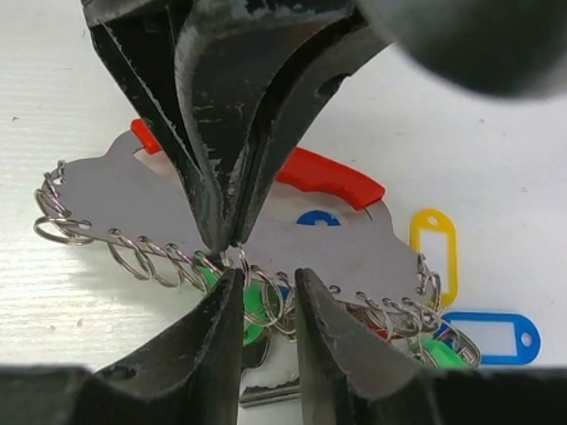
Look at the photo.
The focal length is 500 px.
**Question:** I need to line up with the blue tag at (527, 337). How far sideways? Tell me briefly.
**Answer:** Around 4.5in right.

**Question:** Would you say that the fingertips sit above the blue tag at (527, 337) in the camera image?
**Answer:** Yes.

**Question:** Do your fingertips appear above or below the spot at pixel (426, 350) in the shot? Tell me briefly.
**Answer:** The fingertips appear above the spot at pixel (426, 350) in the shot.

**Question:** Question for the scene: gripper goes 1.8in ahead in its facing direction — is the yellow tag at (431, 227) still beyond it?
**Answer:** Yes

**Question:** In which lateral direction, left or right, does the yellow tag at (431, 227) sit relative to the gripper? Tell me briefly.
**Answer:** From what I can see, right.

